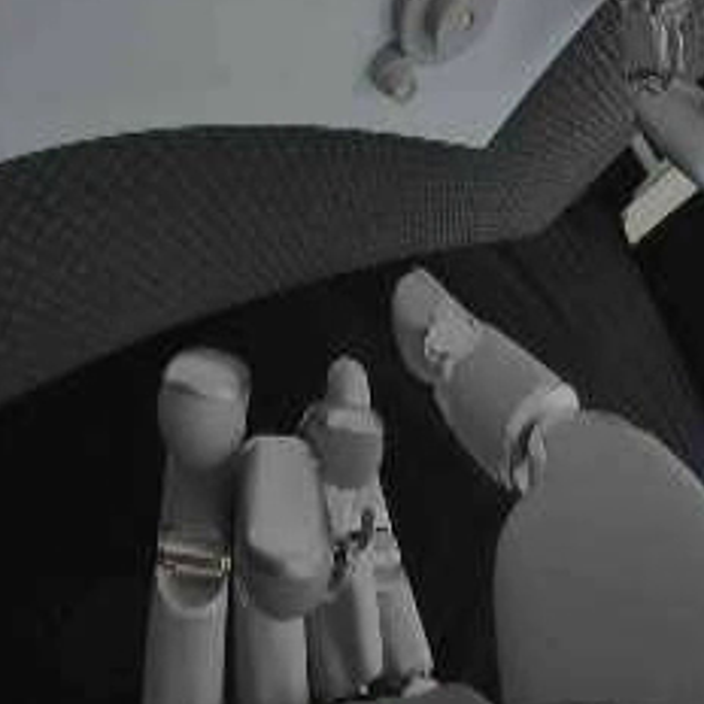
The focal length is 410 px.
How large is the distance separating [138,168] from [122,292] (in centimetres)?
6.9

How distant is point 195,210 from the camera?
21.4 cm

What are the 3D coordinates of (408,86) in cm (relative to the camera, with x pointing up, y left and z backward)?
(11.0, -2.4, -19.8)

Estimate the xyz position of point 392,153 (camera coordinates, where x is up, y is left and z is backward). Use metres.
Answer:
(0.113, -0.025, -0.282)

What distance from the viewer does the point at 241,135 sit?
0.639ft

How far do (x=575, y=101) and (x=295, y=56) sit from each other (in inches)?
12.48

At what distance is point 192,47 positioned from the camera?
5.60 inches

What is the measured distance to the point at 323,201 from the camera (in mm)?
282

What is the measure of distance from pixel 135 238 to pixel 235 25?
0.097 meters

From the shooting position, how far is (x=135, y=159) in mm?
165

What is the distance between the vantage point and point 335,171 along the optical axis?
262 mm

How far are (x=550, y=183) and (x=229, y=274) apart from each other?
45.6cm

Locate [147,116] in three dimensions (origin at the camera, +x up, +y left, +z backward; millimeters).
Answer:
(78, 85, -153)

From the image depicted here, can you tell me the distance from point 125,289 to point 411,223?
260 mm

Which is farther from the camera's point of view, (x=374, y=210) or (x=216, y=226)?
(x=374, y=210)

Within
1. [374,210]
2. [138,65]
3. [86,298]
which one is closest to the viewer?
[138,65]

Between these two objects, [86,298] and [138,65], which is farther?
[86,298]

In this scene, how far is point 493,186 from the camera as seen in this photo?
1.396ft

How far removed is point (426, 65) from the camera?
205mm

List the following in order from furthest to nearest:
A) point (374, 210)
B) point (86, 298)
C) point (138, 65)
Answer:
point (374, 210), point (86, 298), point (138, 65)

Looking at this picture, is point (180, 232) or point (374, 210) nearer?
point (180, 232)

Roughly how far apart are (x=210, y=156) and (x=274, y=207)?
6.6 cm

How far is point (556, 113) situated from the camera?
1.176 feet
